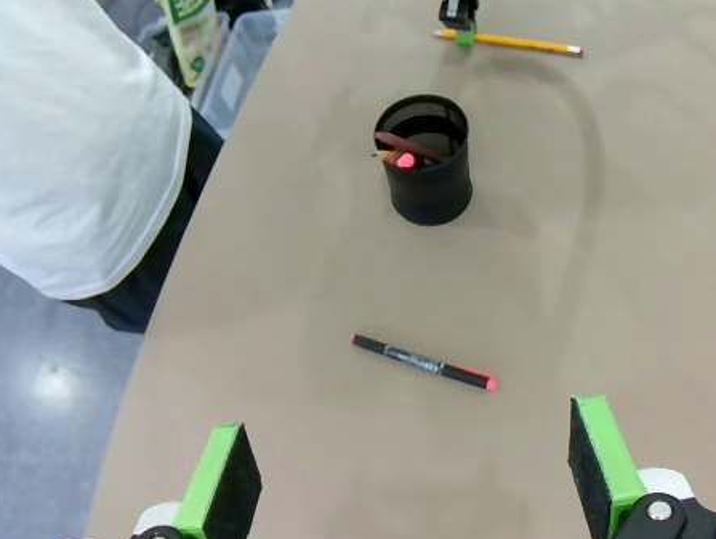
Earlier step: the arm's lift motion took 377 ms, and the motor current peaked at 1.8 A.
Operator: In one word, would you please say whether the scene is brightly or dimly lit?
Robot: Brightly
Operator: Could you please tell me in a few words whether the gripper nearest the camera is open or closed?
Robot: It is open.
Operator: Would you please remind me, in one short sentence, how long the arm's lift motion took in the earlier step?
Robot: The lift motion took 377 ms.
Operator: Estimate depth: the holder at pixel (x=425, y=159). Tell me briefly.
Robot: Around 0.501 m.
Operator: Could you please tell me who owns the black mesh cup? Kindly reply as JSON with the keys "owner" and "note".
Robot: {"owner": null, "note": "The photo cannot show who owns the cup."}
